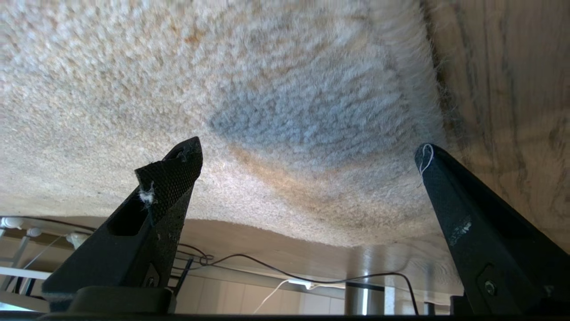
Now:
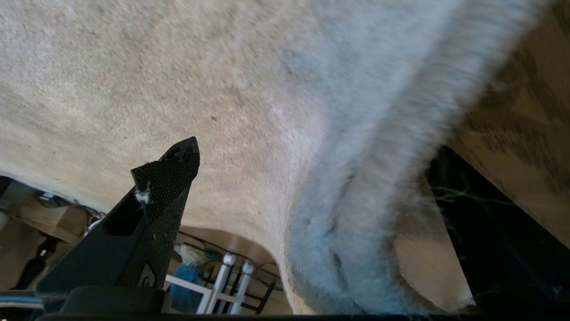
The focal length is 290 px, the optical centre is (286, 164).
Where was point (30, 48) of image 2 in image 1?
out of view
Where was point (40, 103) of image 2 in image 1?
out of view
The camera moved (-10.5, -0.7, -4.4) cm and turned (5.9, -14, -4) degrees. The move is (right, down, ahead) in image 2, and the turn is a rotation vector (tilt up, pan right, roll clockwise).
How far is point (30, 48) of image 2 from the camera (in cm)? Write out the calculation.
In image 1: out of view, so can't triangulate
Estimated depth ≈ 22.1 cm
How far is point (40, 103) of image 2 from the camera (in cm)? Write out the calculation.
In image 1: out of view, so can't triangulate
Estimated depth ≈ 31.2 cm
